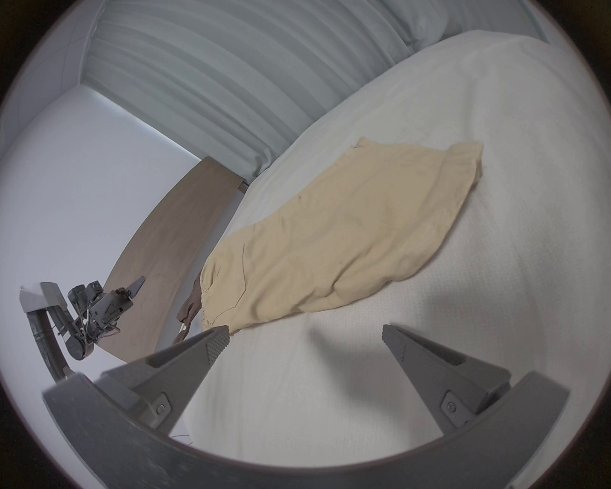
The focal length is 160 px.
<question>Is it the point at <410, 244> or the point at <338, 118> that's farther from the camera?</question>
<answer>point at <338, 118></answer>
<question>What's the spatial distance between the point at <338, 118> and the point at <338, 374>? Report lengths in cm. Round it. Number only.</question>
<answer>72</answer>
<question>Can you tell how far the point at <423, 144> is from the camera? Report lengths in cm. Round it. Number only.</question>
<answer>14</answer>
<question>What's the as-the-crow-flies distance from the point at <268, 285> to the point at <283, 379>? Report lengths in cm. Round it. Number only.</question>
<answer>10</answer>
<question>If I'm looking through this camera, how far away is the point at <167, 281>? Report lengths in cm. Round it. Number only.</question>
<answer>74</answer>
